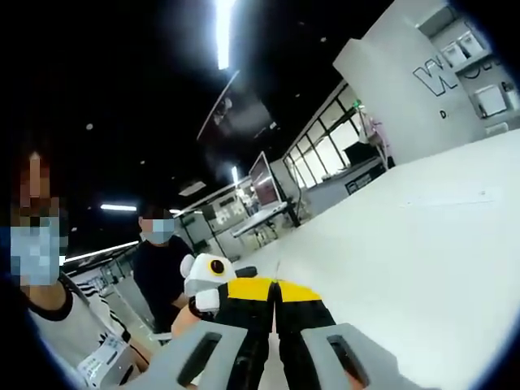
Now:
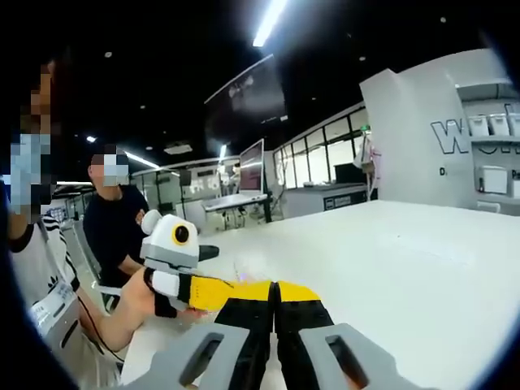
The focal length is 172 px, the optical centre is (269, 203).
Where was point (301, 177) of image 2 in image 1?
[317, 173]
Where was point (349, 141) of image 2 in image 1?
[348, 122]
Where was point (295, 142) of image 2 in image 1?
[299, 142]
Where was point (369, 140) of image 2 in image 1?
[364, 113]
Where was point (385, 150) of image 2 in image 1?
[383, 117]
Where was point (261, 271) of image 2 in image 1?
[298, 276]
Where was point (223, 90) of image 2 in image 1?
[208, 121]
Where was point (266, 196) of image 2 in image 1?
[285, 203]
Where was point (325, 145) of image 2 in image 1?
[327, 134]
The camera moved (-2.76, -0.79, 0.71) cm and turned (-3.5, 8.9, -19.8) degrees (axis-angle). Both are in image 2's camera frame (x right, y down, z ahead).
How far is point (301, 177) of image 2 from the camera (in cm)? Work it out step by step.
Match in image 1: (317, 173)
Lens distortion: small
Corrected for the turn = (317, 173) rotated by (3.5, -8.9, 19.8) degrees = (299, 177)
Parallax in x = 299 - 301 = -2 px, too small to triangulate
Depth ≈ 558.3 cm
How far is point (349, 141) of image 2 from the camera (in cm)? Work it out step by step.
Match in image 1: (348, 122)
Lens distortion: too large to triangulate
Depth ≈ 407.5 cm
